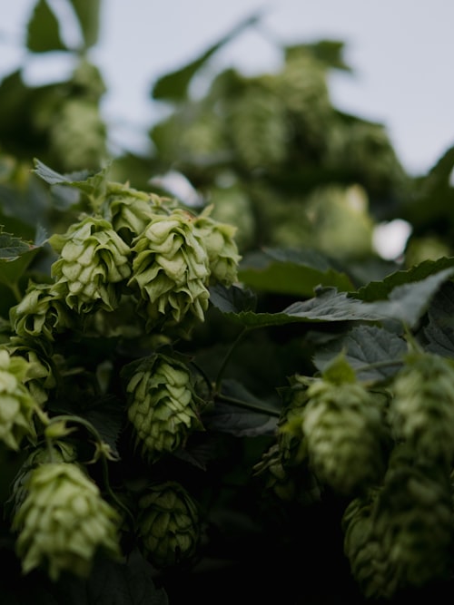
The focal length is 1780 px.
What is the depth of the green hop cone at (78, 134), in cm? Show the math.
Opposite edges: (76, 98), (76, 170)
Physical size ≈ 4.3 cm
Apparent size = 170 - 98 = 72 px
Depth = focal length * physical size / apparent size = 1780 * 4.3 / 72 = 106.3 cm
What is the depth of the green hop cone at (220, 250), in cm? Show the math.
Opposite edges: (209, 206), (233, 285)
Physical size ≈ 3.4 cm
Apparent size = sqrt((233 - 209)^2 + (285 - 206)^2) = 83 px
Depth = focal length * physical size / apparent size = 1780 * 3.4 / 83 = 72.9 cm
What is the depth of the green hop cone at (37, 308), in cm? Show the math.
Opposite edges: (9, 313), (72, 313)
Physical size ≈ 2.5 cm
Apparent size = 72 - 9 = 63 px
Depth = focal length * physical size / apparent size = 1780 * 2.5 / 63 = 70.6 cm
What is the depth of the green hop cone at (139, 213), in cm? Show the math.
Opposite edges: (105, 206), (178, 206)
Physical size ≈ 3.0 cm
Apparent size = 178 - 105 = 73 px
Depth = focal length * physical size / apparent size = 1780 * 3.0 / 73 = 73.2 cm
